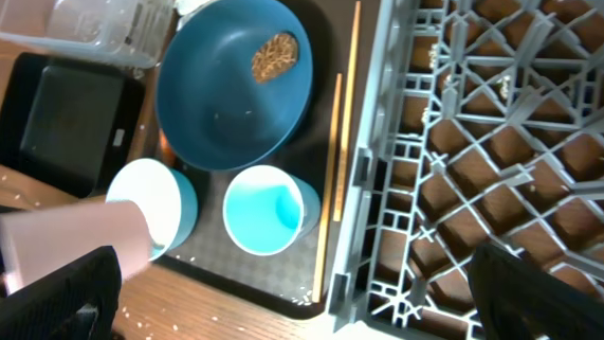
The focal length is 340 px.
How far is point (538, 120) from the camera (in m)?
0.292
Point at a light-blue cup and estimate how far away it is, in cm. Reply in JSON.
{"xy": [271, 201], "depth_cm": 35.4}
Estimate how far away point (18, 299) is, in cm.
6.5
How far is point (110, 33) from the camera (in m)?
0.409
